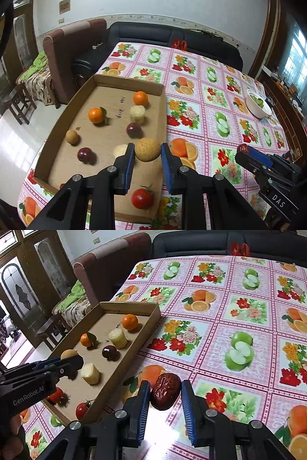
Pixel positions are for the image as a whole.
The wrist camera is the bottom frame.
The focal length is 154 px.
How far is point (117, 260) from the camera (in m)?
1.29
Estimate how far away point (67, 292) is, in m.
2.67
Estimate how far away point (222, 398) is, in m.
0.20
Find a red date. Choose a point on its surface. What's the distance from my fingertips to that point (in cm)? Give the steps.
Where the fingertips would meet: pixel (165, 388), depth ≈ 12.9 cm
Red date: pixel (166, 391), depth ≈ 11.0 cm
Forward = object depth - fingertip depth = 11.0 - 12.9 = -1.9 cm
Right of the fingertips ≈ 0.0 cm
Down from the fingertips ≈ -0.3 cm
Total distance = √(forward² + right² + down²) = √((-1.9)² + 0.0² + (-0.3)²) = 1.9 cm
